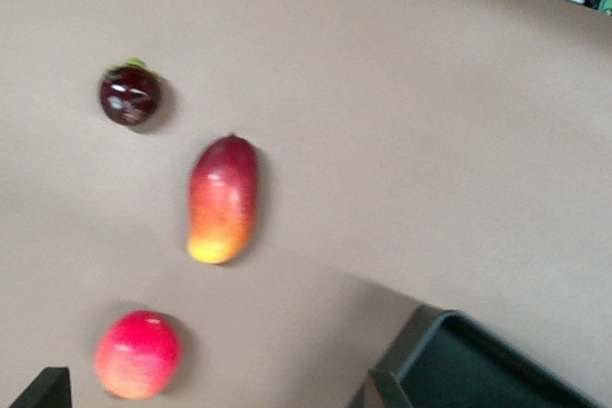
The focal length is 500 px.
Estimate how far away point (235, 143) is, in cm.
46.4
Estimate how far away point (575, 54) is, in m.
0.465
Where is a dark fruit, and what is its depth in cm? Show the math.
Location: (132, 96)
Endpoints: (107, 72), (150, 116)
Size in pixels = sqrt((150 - 107)^2 + (116 - 72)^2) = 62 px
Real size ≈ 5.9 cm
Distance from the camera = focal length * real size / size in pixels = 500 * 5.9 / 62 = 47.6 cm
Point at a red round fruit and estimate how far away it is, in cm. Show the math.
Location: (140, 354)
Endpoints: (117, 397), (159, 314)
Size in pixels = sqrt((159 - 117)^2 + (397 - 314)^2) = 93 px
Real size ≈ 8.3 cm
Distance from the camera = focal length * real size / size in pixels = 500 * 8.3 / 93 = 44.6 cm
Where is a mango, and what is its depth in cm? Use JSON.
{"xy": [222, 199], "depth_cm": 45.2}
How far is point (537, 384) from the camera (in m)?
0.459
